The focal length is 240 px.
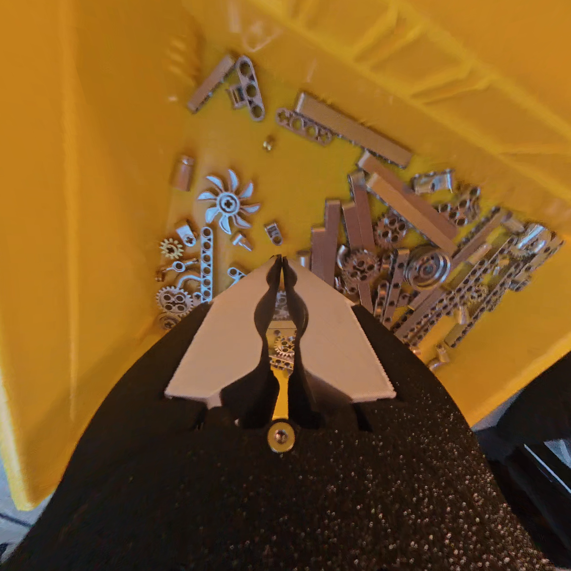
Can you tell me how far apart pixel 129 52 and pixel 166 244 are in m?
0.092

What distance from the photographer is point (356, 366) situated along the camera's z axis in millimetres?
72

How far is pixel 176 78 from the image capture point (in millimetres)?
98

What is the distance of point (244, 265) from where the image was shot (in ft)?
0.531

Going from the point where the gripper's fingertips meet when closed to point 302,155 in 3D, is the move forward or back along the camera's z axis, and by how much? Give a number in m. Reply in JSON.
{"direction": "back", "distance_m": 0.021}

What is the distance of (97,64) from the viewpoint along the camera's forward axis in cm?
6.0

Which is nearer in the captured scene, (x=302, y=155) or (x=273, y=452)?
(x=273, y=452)

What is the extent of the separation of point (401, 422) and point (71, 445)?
0.157m

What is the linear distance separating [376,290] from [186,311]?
0.139m

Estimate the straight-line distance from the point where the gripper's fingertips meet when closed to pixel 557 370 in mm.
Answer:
318

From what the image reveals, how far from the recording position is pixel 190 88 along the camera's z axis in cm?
10.9

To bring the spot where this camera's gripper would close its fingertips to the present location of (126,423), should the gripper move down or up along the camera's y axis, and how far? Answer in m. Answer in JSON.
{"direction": "down", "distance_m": 0.048}

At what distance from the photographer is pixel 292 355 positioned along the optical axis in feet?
0.662

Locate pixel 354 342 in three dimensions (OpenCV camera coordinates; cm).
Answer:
(2.3, 1.9, 8.1)

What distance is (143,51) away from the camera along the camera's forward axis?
7.5 centimetres

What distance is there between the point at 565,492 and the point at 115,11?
791 mm

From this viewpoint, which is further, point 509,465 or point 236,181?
point 509,465

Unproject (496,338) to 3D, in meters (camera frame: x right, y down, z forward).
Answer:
(0.174, 0.044, 0.198)

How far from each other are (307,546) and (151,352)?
0.063 m

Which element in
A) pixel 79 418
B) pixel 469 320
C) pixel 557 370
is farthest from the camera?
pixel 557 370

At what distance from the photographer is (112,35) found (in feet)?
0.203

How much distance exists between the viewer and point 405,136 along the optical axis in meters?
0.120

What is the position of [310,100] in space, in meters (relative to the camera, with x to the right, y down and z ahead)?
(0.012, -0.089, 0.115)

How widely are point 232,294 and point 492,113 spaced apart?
10.9 centimetres

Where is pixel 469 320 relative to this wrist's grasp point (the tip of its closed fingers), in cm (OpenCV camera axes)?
(15.2, 4.3, 4.5)

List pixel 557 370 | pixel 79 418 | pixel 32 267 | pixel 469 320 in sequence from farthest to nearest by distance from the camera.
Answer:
pixel 557 370
pixel 469 320
pixel 79 418
pixel 32 267
